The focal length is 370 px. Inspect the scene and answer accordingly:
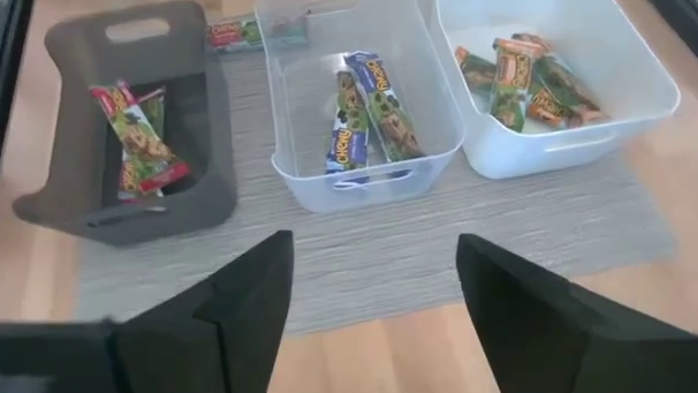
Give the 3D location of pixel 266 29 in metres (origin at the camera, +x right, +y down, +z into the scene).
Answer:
(-0.078, -0.159, 0.354)

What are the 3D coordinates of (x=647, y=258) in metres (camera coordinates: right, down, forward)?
(0.241, 0.050, 0.304)

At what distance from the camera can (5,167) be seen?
35.7 cm

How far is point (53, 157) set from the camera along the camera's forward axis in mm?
288

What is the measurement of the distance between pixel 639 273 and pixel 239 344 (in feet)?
1.13

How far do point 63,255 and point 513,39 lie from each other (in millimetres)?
443

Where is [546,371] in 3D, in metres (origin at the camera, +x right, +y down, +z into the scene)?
(0.036, 0.032, 0.069)

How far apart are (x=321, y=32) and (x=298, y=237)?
211 millimetres

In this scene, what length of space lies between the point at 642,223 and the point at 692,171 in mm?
77

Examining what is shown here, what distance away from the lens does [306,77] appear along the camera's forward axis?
392mm

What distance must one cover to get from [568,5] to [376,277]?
0.32m

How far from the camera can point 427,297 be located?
295 mm

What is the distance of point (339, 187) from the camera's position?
263 mm

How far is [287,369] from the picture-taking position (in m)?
0.27

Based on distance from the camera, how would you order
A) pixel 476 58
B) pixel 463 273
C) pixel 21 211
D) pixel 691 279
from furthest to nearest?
pixel 476 58 > pixel 691 279 > pixel 21 211 > pixel 463 273

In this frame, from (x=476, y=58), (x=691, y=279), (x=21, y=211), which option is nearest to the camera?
(x=21, y=211)

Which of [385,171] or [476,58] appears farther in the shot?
[476,58]

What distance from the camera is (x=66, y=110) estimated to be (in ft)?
1.03

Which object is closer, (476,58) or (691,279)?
(691,279)

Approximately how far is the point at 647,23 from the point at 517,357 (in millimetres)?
498

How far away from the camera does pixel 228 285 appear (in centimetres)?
7.3

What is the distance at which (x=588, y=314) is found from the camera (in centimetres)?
6.4

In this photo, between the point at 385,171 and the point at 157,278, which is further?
the point at 157,278
